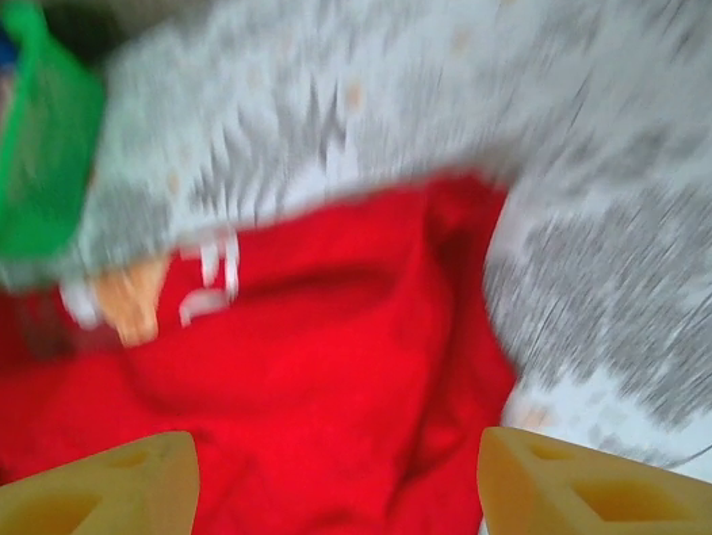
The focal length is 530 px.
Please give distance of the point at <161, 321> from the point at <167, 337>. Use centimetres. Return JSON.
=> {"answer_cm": 2.5}
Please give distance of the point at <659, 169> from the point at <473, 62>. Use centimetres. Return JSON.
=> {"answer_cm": 12.4}
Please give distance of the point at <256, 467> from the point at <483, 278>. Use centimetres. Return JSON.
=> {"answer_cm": 17.3}
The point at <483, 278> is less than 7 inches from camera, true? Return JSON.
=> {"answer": false}
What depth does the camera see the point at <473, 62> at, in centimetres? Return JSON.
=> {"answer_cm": 31.6}
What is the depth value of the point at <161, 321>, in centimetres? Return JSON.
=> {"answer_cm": 38.9}
